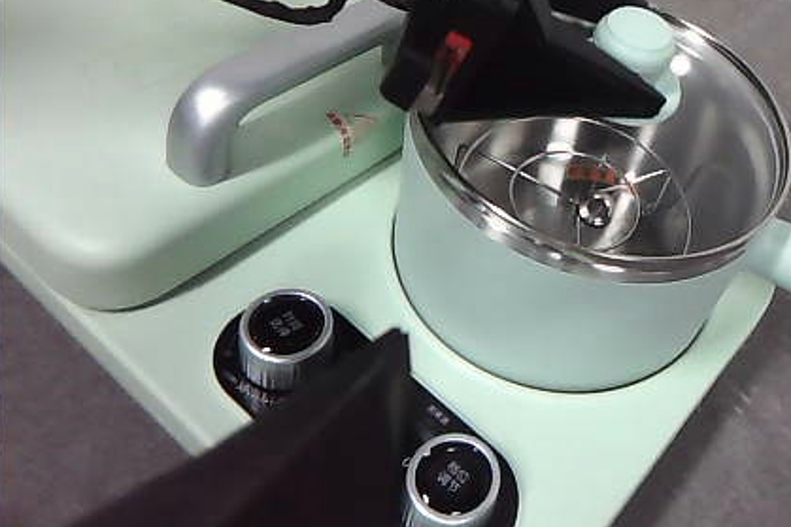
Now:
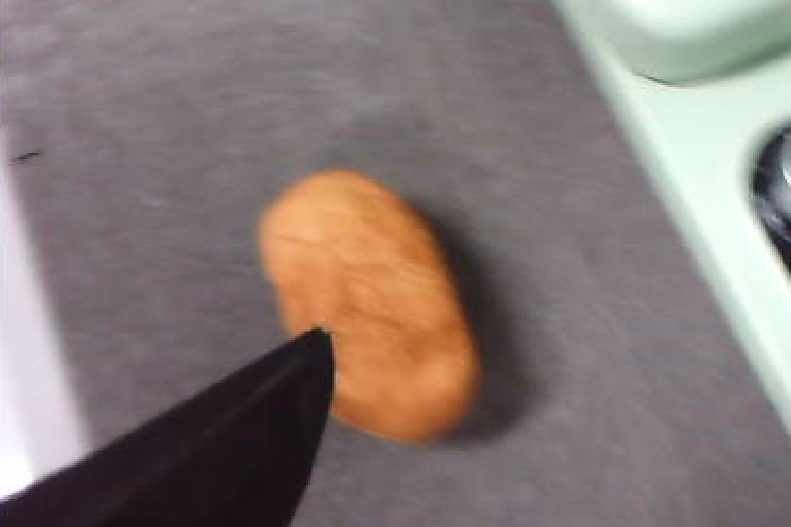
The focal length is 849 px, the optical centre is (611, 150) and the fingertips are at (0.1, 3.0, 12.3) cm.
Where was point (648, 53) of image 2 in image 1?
[99, 288]
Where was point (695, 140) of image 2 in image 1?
[160, 348]
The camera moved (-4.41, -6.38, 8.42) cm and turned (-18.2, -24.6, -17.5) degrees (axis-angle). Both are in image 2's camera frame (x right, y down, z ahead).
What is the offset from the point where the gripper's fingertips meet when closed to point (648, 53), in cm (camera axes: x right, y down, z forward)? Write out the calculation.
In image 1: (99, 288)
Lens distortion: small
With the camera's turn undone = (99, 288) rotated by (18.2, 24.6, 17.5) degrees = (530, -74)
Disparity in y = -74 − 53 = -127 px
Pixels from centre = -74 − 150 = -224 px
Depth = (focal length × move down − pixels from centre × move ahead) ÷ disparity = (849 × (-6.38) − (-224) × 8.42) ÷ (-127) = (-5416.62 − (-1886.08)) ÷ (-127) = -3530.54 ÷ (-127) = 27.8 cm
Right of the camera = (x − centre x) × depth ÷ focal length = (648 − 611) × 27.8 ÷ 849 = 1.2 cm
Down from the camera = (y − centre y) × depth ÷ focal length = (53 − 150) × 27.8 ÷ 849 = -3.2 cm
Offset = (right, down, depth) − fingertips = (1.2, -3.2, 27.8) − (0.1, 3.0, 12.3) = (1.1, -6.2, 15.5) cm
Between the fingers? no
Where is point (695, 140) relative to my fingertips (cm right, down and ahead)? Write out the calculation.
In image 1: (160, 348)
Lens distortion: small
With the camera's turn undone = (160, 348) rotated by (18.2, 24.6, 17.5) degrees = (565, -7)
Disparity in y = -7 − 140 = -147 px
Pixels from centre = -7 − 150 = -157 px
Depth = (focal length × move down − pixels from centre × move ahead) ÷ disparity = (849 × (-6.38) − (-157) × 8.42) ÷ (-147) = (-5416.62 − (-1321.94)) ÷ (-147) = -4094.68 ÷ (-147) = 27.9 cm
Right of the camera = (x − centre x) × depth ÷ focal length = (695 − 611) × 27.9 ÷ 849 = 2.8 cm
Down from the camera = (y − centre y) × depth ÷ focal length = (140 − 150) × 27.9 ÷ 849 = -0.3 cm
Offset = (right, down, depth) − fingertips = (2.8, -0.3, 27.9) − (0.1, 3.0, 12.3) = (2.7, -3.3, 15.6) cm
Between the fingers? no
